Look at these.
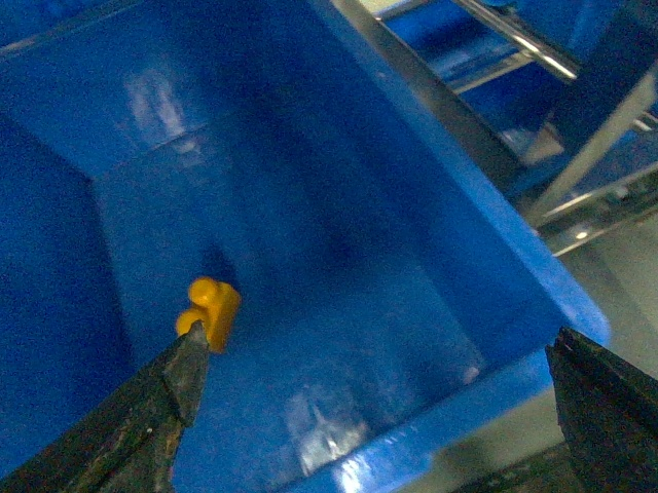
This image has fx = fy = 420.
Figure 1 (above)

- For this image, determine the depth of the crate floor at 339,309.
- 16.1 inches
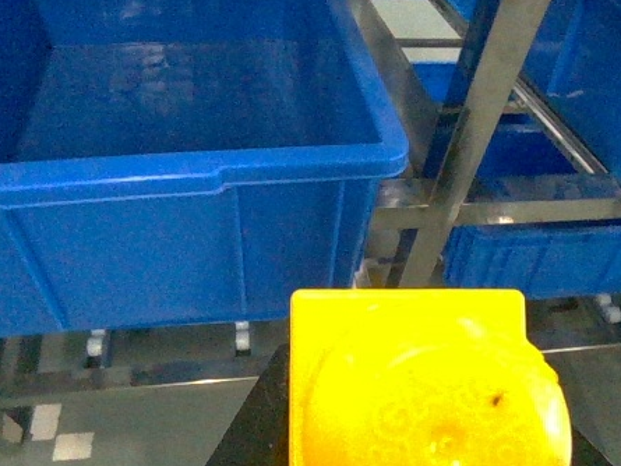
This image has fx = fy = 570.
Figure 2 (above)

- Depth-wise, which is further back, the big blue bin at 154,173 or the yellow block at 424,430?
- the big blue bin
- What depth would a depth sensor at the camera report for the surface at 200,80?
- 28.1 inches
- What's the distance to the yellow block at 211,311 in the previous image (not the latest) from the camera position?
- 15.3 inches
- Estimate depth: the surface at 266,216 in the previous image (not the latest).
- 18.8 inches
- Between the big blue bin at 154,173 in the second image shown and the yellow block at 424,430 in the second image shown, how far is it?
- 11.0 inches
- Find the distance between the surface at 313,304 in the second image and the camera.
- 3.0 inches
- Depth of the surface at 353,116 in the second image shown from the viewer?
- 16.5 inches
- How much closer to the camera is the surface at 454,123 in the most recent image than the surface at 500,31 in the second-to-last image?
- 6.3 inches
